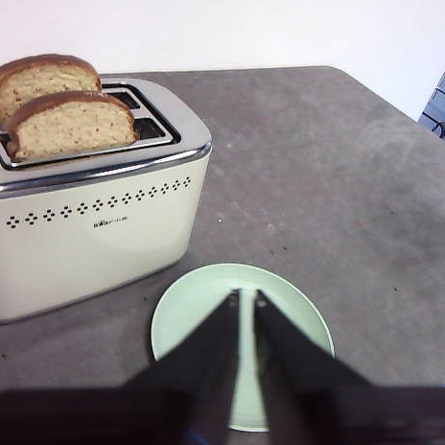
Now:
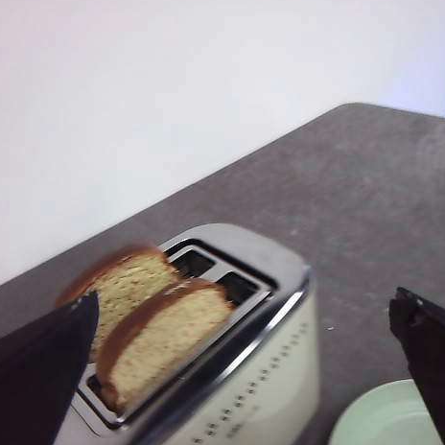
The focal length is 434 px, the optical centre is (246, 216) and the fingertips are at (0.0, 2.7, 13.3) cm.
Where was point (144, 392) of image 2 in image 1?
[40, 158]
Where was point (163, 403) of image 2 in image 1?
[51, 171]
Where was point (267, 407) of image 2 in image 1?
[133, 223]
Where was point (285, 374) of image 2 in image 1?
[157, 207]
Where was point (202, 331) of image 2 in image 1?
[104, 140]
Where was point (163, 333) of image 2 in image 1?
[72, 122]
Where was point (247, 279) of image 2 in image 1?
[159, 127]
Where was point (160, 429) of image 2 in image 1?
[41, 182]
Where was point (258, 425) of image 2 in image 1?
[121, 233]
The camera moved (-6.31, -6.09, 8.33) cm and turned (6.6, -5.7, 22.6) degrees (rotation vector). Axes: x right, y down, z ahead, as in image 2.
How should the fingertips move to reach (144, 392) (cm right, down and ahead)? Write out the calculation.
Same point in image 1: (40, 158)
Lens distortion: small
Corrected for the turn = (40, 158) rotated by (-6.6, 5.7, -22.6) degrees = (93, 280)
Disparity in y = 280 − 392 = -112 px
Pixels from centre = 280 − 216 = 64 px
Depth = (focal length × move down − pixels from centre × move ahead) / disparity = (434 × (-6.09) − 64 × 8.33) / (-112) = (-2643.06 − 533.12) / (-112) = -3176.18 / (-112) = 28.4 cm
Right of the camera = (x − centre x) × depth / focal length = (144 − 246) × 28.4 / 434 = -6.7 cm
Down from the camera = (y − centre y) × depth / focal length = (392 − 216) × 28.4 / 434 = 11.5 cm
From the fingertips = (right, down, depth) − fingertips = (-6.7, 11.5, 28.4) − (0.0, 2.7, 13.3) = (-6.7, 8.8, 15.1) cm
Between the fingers? no
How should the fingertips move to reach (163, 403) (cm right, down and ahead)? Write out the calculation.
Same point in image 1: (51, 171)
Lens distortion: small
Corrected for the turn = (51, 171) rotated by (-6.6, 5.7, -22.6) degrees = (106, 288)
Disparity in y = 288 − 403 = -115 px
Pixels from centre = 288 − 216 = 72 px
Depth = (focal length × move down − pixels from centre × move ahead) / disparity = (434 × (-6.09) − 72 × 8.33) / (-115) = (-2643.06 − 599.76) / (-115) = -3242.82 / (-115) = 28.2 cm
Right of the camera = (x − centre x) × depth / focal length = (163 − 246) × 28.2 / 434 = -5.4 cm
Down from the camera = (y − centre y) × depth / focal length = (403 − 216) × 28.2 / 434 = 12.2 cm
From the fingertips = (right, down, depth) − fingertips = (-5.4, 12.2, 28.2) − (0.0, 2.7, 13.3) = (-5.4, 9.5, 14.9) cm
Between the fingers? no
